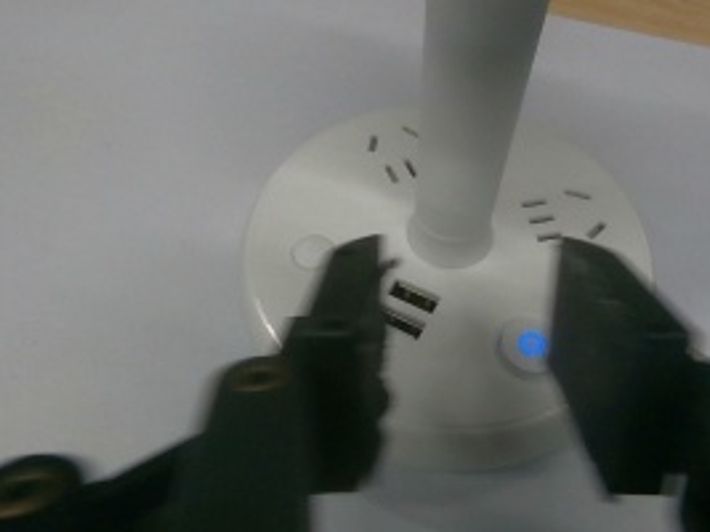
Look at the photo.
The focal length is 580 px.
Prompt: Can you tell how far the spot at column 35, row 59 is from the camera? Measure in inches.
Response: It's roughly 10.3in from the lens.

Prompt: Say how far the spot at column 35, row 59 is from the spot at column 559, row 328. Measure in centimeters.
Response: It comes to 25.7cm.

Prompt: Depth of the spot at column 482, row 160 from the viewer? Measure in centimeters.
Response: Looks like 12.8cm.

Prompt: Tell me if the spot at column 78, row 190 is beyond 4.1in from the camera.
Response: Yes

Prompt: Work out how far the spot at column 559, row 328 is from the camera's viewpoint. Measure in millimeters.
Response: I'd estimate 100mm.

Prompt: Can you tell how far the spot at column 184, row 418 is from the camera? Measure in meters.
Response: Estimated at 0.167m.

